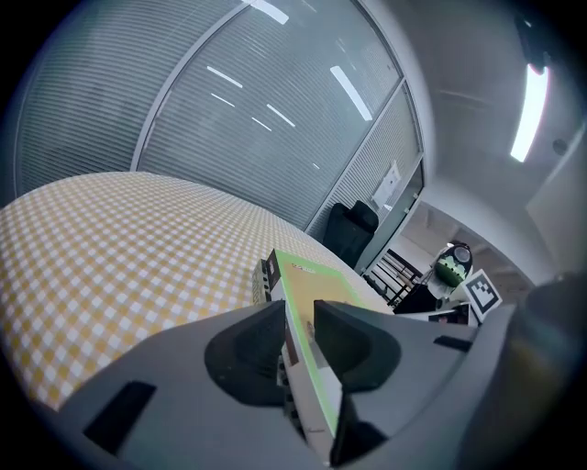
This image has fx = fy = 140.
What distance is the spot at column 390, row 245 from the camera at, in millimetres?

approximately 2230 mm

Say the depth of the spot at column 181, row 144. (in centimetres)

approximately 43.1 cm

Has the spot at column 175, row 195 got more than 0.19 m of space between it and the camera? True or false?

true

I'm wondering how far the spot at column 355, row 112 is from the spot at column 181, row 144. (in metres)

approximately 1.011 m

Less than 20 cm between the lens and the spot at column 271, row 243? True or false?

false

